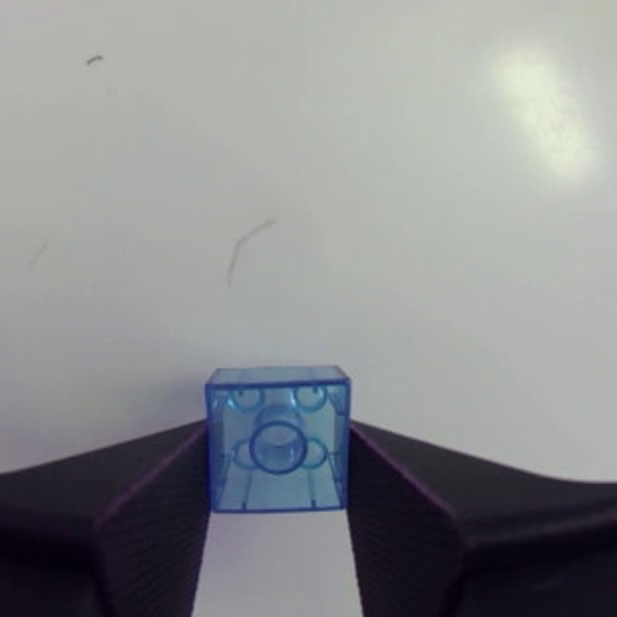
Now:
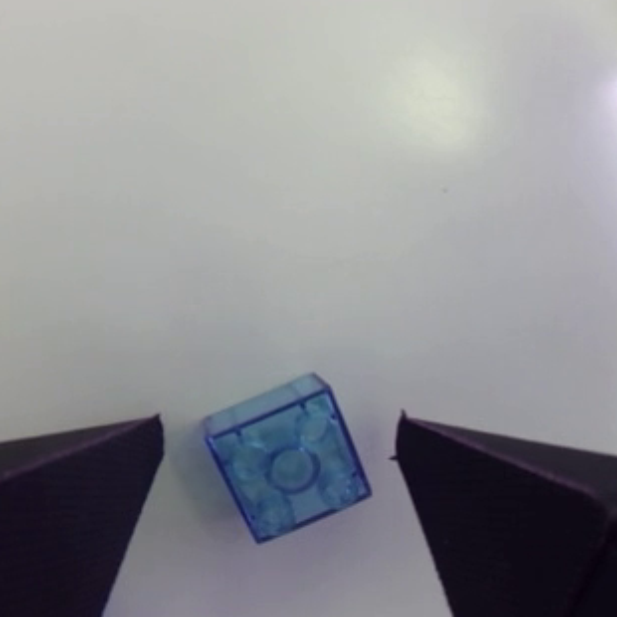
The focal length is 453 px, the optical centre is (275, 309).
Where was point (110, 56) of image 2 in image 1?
[467, 4]
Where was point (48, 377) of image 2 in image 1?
[405, 261]
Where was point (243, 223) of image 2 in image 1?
[565, 169]
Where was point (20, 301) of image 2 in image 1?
[389, 187]
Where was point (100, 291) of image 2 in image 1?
[464, 194]
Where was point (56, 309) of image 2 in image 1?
[424, 201]
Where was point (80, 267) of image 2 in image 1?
[449, 170]
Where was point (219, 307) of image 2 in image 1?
[547, 229]
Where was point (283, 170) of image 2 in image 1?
[589, 137]
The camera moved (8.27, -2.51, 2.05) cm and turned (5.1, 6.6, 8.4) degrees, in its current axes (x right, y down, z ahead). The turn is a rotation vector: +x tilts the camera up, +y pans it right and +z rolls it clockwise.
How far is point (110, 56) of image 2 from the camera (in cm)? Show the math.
In image 1: (467, 4)
Lens distortion: too large to triangulate
Estimated depth ≈ 11.0 cm
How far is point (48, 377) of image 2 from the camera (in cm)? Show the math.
In image 1: (405, 261)
Lens distortion: too large to triangulate
Estimated depth ≈ 11.1 cm
